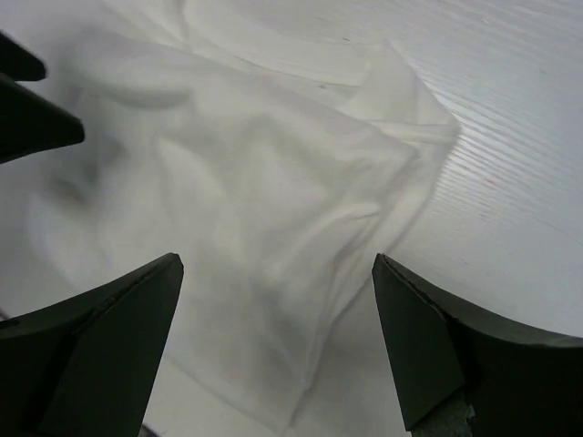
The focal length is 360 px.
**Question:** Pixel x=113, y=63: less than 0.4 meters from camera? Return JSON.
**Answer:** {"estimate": true}

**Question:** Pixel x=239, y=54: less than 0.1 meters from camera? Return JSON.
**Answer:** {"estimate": false}

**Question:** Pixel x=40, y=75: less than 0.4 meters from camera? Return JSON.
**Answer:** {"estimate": true}

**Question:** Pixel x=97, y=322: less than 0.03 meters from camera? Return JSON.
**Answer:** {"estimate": false}

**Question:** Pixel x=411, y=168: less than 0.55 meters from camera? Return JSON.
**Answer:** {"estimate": true}

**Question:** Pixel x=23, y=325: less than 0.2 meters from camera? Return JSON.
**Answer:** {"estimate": true}

